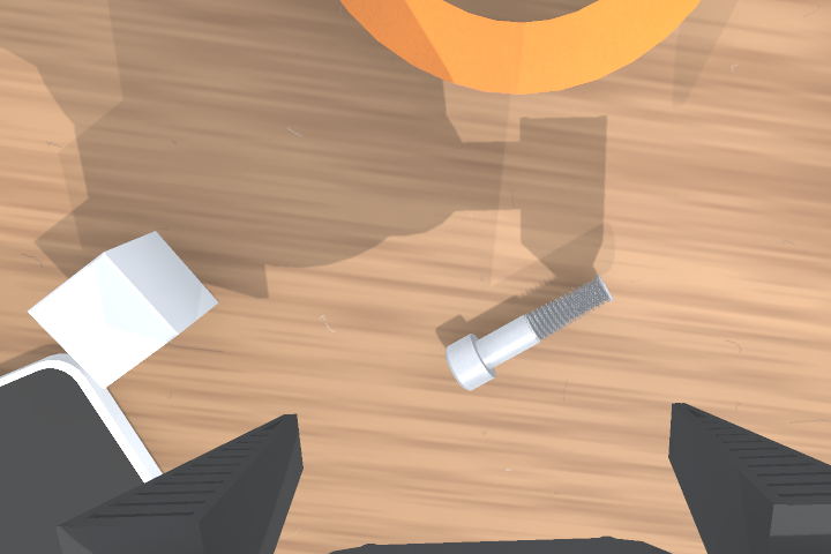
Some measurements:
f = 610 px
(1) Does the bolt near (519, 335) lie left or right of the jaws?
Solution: From the hand's current position, the bolt near (519, 335) is to the right.
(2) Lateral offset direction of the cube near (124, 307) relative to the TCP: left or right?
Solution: With the gripper as reference, the cube near (124, 307) sits to the left.
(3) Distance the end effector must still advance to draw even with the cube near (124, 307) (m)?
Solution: The remaining forward travel before the fingers are even with the cube near (124, 307) is 0.028 metres.
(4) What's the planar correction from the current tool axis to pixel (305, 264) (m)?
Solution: In the plane at right angles to the fingers, the tool must move to align with pixel (305, 264) by 0.055 metres to the left and 0.027 metres up.
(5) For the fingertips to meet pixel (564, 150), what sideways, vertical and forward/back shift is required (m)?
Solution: Relative to the gripper's fingertips, pixel (564, 150) is positioned 0.024 metres to the right, 0.062 metres up and 0.055 metres forward.
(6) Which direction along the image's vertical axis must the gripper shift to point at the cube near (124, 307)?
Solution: To be aimed dead at the cube near (124, 307), I should move in my camera view up.
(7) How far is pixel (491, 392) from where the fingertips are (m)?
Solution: The Euclidean distance from the gripper fingertips to pixel (491, 392) is 0.058 metres.
